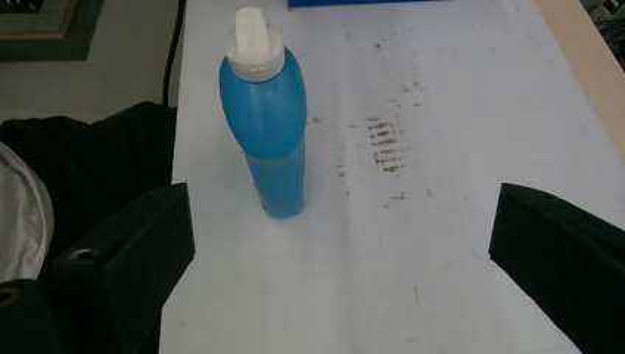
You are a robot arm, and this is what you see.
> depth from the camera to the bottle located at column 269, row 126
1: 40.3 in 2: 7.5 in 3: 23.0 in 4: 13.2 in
2
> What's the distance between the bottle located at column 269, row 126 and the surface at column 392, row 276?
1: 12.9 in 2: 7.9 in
2
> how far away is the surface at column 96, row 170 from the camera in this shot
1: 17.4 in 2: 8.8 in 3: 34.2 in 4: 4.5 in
1
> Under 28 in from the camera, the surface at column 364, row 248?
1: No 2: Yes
2
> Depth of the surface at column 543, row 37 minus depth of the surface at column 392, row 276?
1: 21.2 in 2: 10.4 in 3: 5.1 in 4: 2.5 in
3
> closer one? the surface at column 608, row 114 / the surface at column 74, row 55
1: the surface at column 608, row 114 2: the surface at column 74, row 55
1
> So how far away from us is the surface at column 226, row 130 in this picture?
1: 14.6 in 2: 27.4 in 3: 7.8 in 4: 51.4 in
1
